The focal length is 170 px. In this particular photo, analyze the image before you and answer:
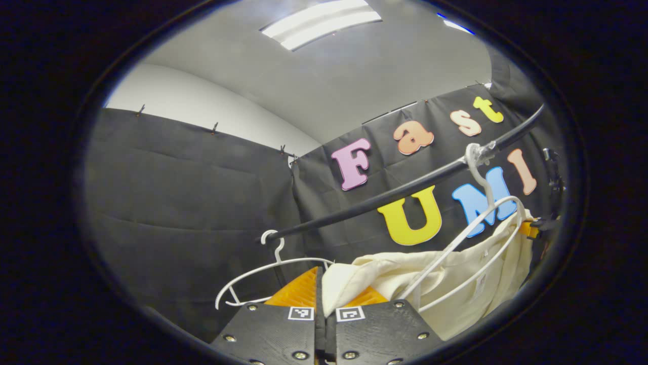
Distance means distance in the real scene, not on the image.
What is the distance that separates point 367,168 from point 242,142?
0.89 metres

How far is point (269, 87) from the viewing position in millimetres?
1771

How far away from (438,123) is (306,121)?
2198 mm

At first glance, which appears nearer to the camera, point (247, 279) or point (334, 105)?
point (247, 279)

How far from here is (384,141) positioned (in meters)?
0.94

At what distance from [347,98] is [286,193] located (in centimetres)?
195.9

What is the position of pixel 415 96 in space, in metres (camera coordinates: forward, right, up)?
(1.935, 1.506, 1.633)

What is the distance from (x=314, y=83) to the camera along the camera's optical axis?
1837 millimetres

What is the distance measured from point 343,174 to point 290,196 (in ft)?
1.35

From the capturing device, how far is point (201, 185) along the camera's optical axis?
24.99 inches

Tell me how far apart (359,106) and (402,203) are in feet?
7.11

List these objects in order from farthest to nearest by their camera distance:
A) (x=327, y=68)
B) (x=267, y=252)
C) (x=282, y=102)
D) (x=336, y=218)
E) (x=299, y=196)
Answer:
1. (x=282, y=102)
2. (x=327, y=68)
3. (x=299, y=196)
4. (x=267, y=252)
5. (x=336, y=218)

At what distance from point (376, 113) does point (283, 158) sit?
2.01 metres

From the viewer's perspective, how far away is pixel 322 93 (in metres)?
2.02

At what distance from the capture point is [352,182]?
97.7 cm

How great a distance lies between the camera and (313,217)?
1.01 metres

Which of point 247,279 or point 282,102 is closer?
point 247,279

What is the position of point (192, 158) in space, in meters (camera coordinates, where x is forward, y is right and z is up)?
(0.643, -0.698, 0.159)

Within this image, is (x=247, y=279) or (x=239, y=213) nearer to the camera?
(x=247, y=279)

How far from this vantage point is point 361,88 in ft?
6.46

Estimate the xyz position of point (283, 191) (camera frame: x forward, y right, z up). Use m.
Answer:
(1.103, -0.275, -0.057)

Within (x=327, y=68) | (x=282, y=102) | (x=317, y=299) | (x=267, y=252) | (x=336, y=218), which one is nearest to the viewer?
(x=317, y=299)

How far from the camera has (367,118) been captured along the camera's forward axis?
98.54 inches
